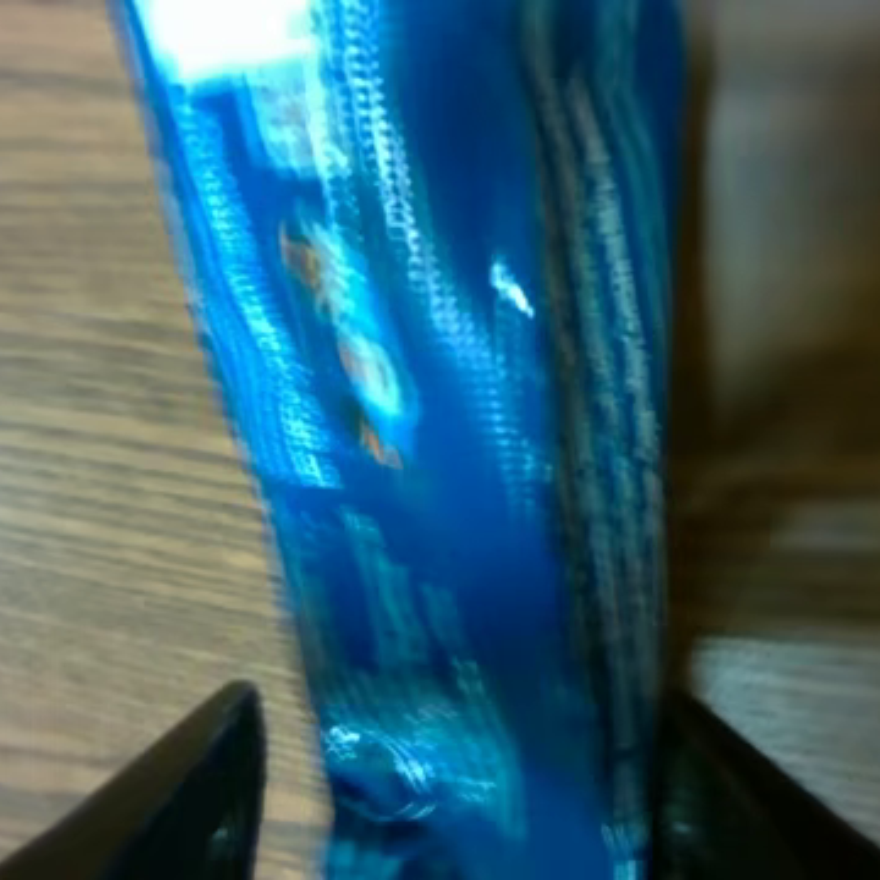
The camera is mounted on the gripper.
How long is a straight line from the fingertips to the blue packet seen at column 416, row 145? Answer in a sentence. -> The separation between the fingertips and the blue packet seen at column 416, row 145 measures 6.7 cm.
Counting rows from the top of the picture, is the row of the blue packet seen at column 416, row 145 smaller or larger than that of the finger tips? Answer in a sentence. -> The row number is smaller for the blue packet seen at column 416, row 145.
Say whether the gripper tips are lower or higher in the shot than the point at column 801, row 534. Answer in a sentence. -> The gripper tips are lower in the shot.
